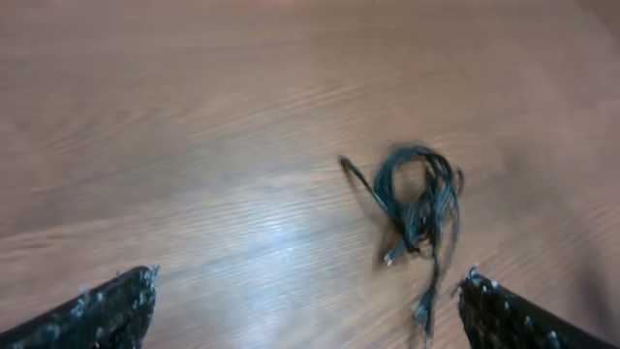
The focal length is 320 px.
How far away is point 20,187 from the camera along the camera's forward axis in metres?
0.296

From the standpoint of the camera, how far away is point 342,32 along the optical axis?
507 millimetres

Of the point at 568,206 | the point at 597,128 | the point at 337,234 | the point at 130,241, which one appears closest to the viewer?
the point at 130,241

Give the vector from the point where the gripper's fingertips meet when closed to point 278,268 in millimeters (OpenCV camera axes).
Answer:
(-33, 62, 230)

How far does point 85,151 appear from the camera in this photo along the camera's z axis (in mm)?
325

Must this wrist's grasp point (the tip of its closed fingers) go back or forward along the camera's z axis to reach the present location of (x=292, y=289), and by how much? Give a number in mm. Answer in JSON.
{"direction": "forward", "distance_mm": 225}

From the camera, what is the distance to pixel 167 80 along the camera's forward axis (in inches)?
15.20

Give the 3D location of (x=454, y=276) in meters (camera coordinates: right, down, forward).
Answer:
(0.171, 0.121, 0.372)

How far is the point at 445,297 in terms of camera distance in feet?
1.177

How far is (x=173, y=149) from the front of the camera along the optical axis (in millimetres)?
350

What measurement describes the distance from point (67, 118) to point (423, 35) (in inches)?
21.58

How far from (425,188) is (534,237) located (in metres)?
0.173

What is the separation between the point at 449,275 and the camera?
37.2cm

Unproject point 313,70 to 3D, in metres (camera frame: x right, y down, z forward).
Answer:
(0.004, -0.151, 0.455)

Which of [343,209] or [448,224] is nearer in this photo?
[343,209]

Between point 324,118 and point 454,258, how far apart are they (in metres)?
0.241

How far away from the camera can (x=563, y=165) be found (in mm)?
508

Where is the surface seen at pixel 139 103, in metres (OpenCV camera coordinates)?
(-0.200, -0.083, 0.364)

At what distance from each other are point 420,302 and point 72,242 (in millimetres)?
357

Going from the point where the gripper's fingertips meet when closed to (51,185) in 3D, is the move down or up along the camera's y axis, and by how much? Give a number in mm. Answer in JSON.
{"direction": "up", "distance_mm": 23}

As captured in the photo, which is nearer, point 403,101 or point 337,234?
point 337,234

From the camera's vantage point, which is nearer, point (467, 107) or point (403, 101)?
point (403, 101)

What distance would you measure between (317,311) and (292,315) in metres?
0.026

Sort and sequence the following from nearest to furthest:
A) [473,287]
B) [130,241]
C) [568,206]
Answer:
1. [473,287]
2. [130,241]
3. [568,206]

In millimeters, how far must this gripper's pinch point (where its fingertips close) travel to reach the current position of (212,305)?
238

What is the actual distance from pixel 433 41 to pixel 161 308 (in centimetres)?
57.5

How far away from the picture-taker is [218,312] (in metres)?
0.295
